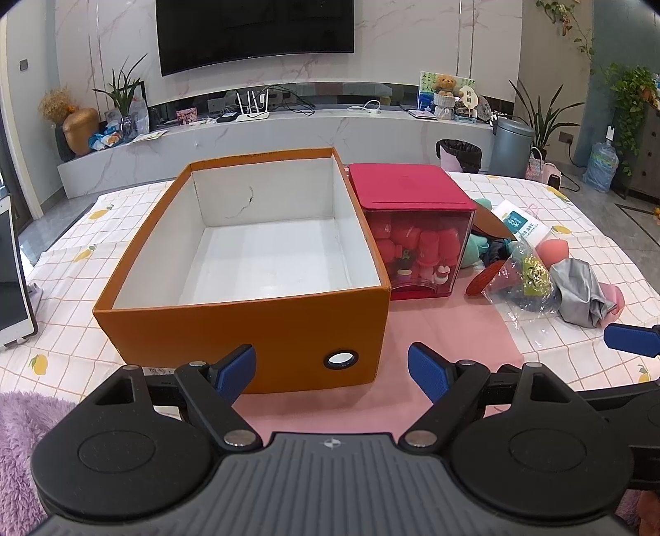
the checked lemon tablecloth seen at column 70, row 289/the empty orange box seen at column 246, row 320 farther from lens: the checked lemon tablecloth
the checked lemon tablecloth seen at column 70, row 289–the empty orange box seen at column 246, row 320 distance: 376 mm
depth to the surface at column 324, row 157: 403 mm
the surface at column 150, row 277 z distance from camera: 269 mm
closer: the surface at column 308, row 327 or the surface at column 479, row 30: the surface at column 308, row 327
